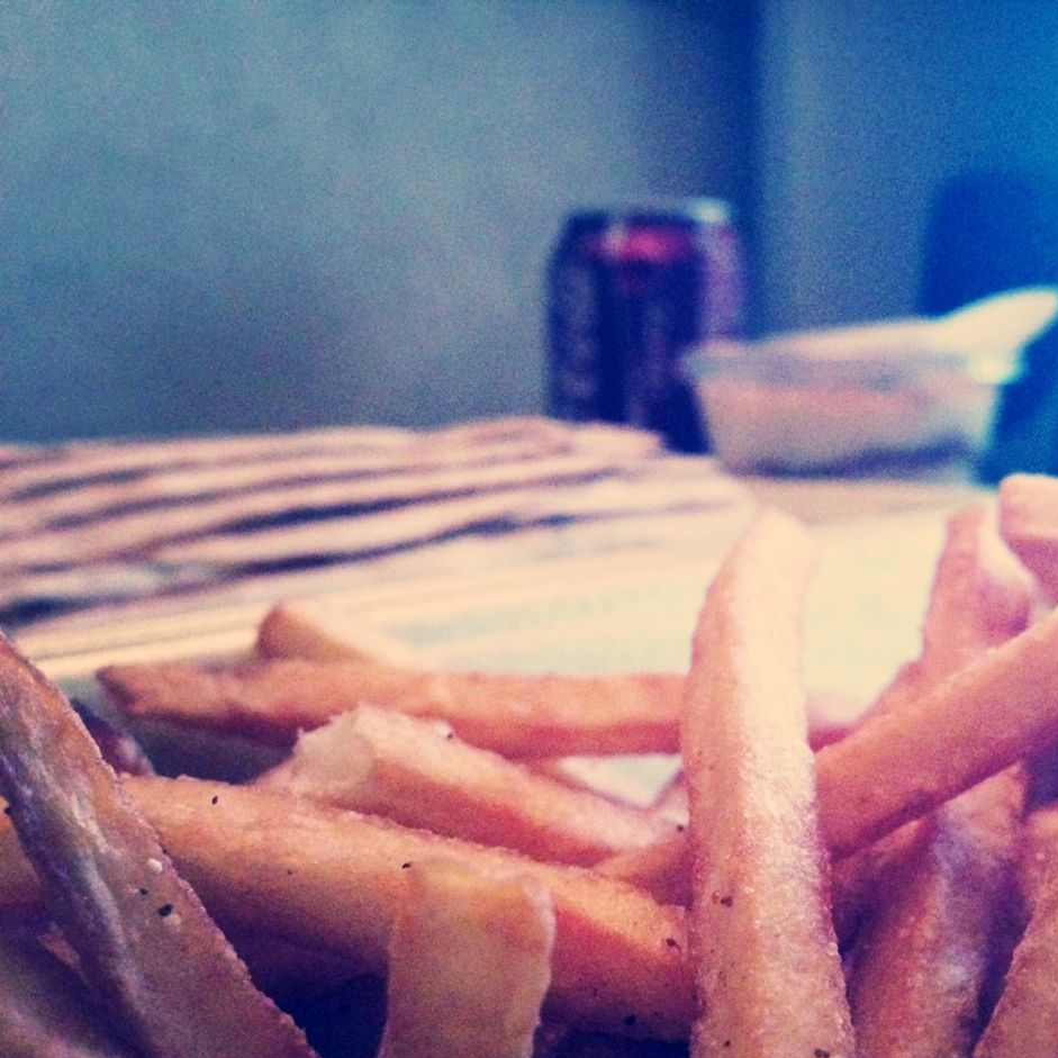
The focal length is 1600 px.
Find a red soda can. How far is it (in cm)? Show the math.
Pixel: (641, 314)
Endpoints: (609, 421), (672, 205)
Size in pixels = √((672 − 609)² + (421 − 205)²) = 225 px
Real size ≈ 7.8 cm
Depth = focal length × real size / size in pixels = 1600 × 7.8 / 225 = 55.5 cm
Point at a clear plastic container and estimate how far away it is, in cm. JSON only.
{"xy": [868, 389], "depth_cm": 48.6}
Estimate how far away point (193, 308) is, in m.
0.61
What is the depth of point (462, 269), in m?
0.68
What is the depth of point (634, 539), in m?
0.41
